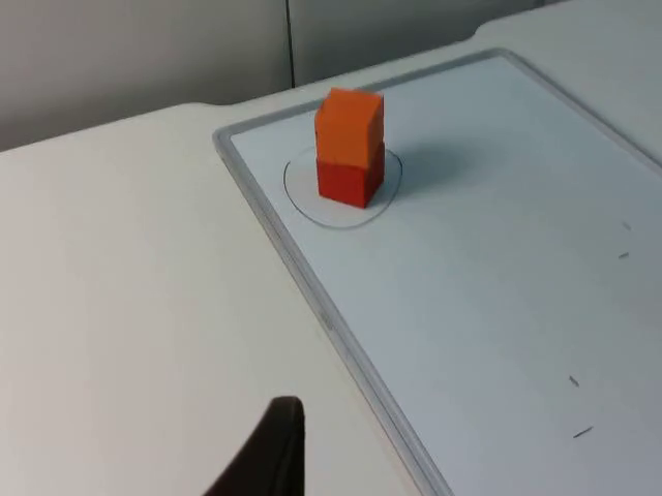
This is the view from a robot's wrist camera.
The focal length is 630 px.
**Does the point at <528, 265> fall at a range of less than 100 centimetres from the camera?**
Yes.

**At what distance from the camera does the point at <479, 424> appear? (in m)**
Approx. 0.451 metres.

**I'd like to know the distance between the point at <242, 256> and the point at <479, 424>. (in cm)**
Approx. 25.3 centimetres.

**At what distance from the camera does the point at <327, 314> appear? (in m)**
Approx. 0.523 metres.

